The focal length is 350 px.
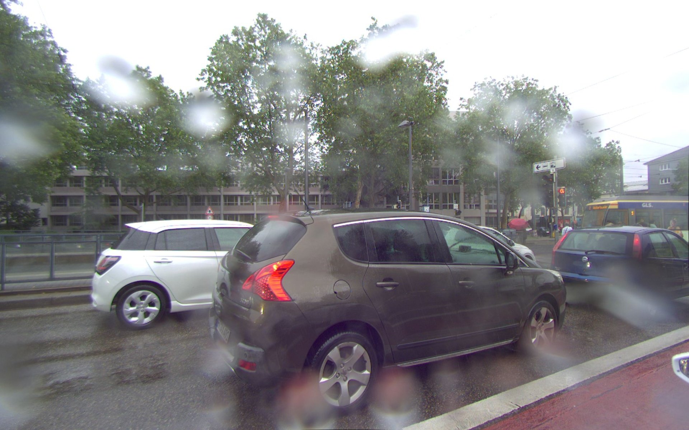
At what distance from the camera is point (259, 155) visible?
35445 millimetres

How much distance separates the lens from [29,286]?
651 cm

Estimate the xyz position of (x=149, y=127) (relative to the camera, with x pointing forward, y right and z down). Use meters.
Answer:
(44.68, -25.04, -10.92)

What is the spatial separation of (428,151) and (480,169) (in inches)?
287

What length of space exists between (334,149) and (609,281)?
43.1 meters

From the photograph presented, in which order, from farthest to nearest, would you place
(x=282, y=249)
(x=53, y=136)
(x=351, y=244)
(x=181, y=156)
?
(x=181, y=156) → (x=53, y=136) → (x=351, y=244) → (x=282, y=249)

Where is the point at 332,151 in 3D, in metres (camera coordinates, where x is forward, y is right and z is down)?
(45.66, -1.90, -8.20)

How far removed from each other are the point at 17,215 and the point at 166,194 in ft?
85.2

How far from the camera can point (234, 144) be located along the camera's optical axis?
34070mm

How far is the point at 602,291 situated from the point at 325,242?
5566 mm

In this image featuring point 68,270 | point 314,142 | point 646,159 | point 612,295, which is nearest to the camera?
point 612,295

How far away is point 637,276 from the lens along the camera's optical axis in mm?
5627

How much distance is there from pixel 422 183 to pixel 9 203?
5948cm

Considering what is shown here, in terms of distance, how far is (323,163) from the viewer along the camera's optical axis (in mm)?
46460

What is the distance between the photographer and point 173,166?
151 ft

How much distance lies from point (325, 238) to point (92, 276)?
3.70 meters

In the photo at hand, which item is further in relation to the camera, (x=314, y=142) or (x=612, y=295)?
(x=314, y=142)

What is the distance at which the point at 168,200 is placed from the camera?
59471 millimetres

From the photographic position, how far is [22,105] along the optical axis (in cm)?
2601

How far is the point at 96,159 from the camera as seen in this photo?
4108 centimetres

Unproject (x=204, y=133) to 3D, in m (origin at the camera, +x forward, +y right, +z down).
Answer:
(35.26, -14.28, -8.03)

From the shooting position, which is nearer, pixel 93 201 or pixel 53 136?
pixel 53 136

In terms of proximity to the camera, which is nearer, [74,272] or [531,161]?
[74,272]
